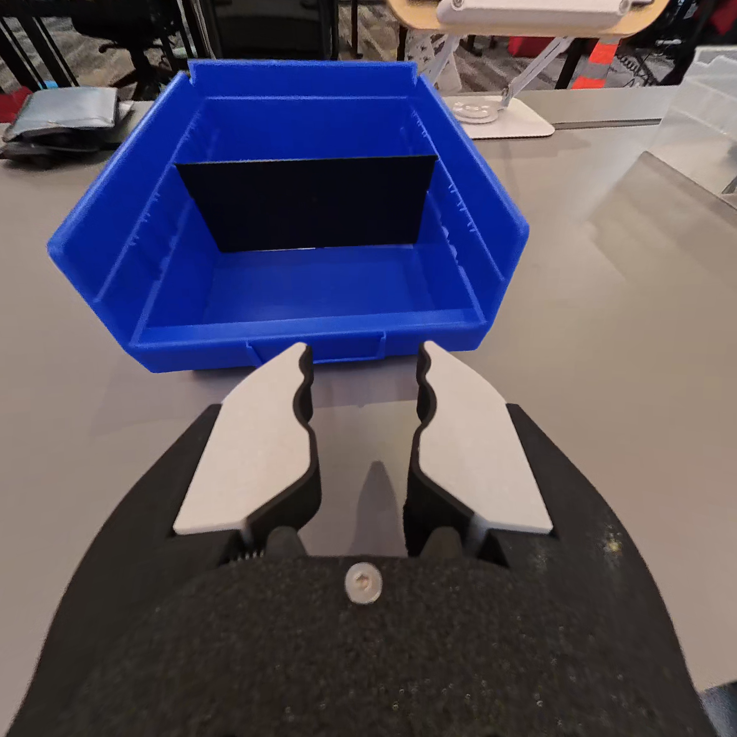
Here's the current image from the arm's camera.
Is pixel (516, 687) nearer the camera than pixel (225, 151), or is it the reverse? pixel (516, 687)
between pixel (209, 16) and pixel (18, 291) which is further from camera pixel (209, 16)
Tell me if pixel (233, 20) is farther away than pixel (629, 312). yes
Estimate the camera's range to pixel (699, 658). 139mm
